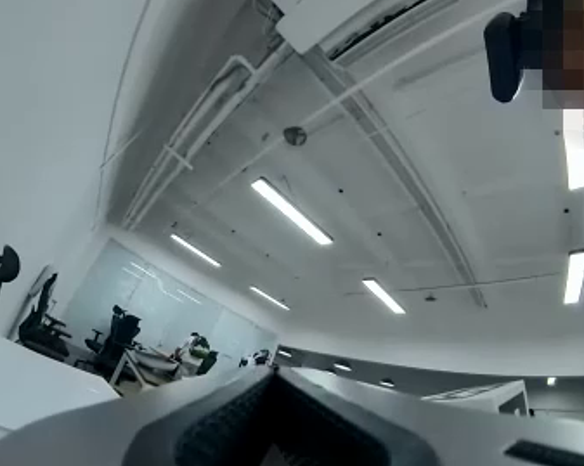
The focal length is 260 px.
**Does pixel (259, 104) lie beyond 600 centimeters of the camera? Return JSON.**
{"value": false}

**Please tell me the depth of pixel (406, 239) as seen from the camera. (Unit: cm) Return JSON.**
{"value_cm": 349}

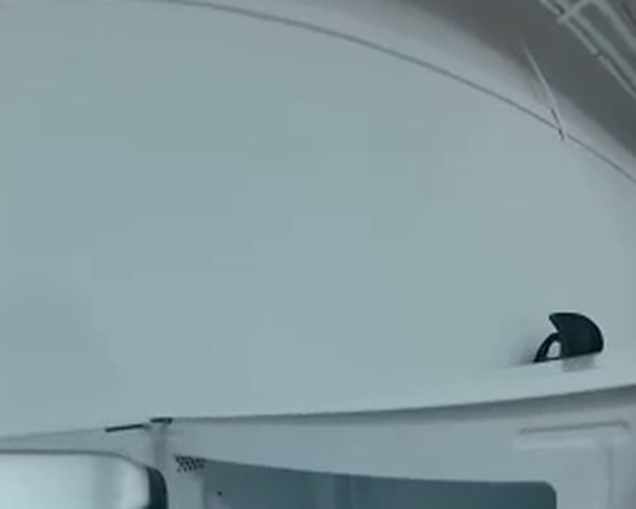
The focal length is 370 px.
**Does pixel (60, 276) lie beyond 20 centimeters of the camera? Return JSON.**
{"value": true}

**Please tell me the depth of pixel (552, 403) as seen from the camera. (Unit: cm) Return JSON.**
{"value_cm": 12}

